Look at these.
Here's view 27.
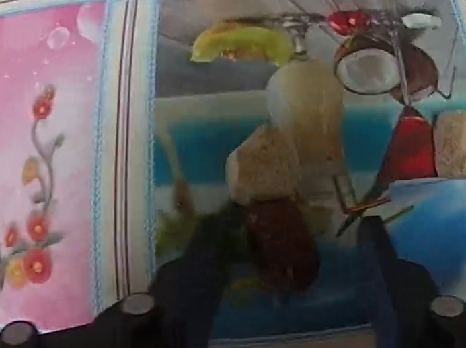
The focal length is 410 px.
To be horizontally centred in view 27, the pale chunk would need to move left.
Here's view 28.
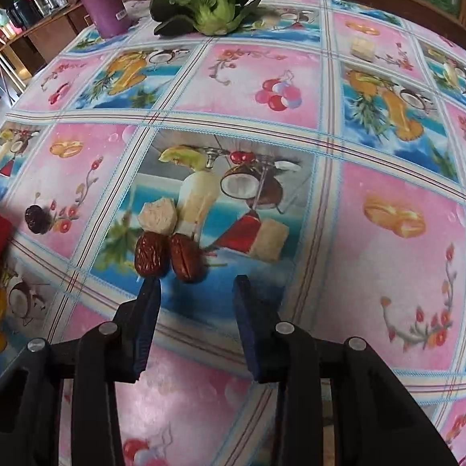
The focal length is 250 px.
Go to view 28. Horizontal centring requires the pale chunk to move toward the right.
